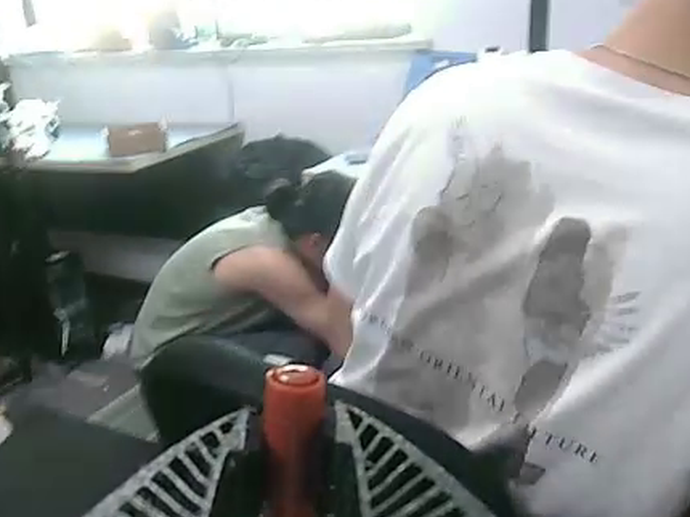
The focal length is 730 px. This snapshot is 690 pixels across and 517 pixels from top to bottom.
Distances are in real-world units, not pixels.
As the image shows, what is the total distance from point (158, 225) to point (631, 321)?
2.28m

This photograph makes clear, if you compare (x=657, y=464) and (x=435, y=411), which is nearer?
(x=657, y=464)

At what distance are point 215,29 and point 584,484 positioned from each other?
2452mm

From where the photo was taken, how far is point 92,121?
3.06 metres

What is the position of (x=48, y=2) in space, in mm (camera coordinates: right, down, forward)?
(-1214, -1047, 3040)

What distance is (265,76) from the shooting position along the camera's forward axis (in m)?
2.62

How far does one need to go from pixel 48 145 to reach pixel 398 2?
1313mm

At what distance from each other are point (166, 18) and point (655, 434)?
104.33 inches

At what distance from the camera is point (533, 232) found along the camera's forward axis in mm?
529

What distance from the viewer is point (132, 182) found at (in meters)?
2.56

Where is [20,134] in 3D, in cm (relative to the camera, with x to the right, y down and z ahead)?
(-116.9, -44.6, 263.9)

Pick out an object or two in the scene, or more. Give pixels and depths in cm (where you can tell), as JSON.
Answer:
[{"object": "white shirt", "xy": [581, 293], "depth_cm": 51.3}, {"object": "red cap", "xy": [292, 421]}]

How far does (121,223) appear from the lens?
2628mm

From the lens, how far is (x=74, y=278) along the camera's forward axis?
2573 mm

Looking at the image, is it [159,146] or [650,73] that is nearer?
[650,73]

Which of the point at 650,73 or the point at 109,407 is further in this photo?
the point at 109,407

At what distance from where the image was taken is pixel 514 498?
1.819 feet

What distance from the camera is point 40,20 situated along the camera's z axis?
3099 mm
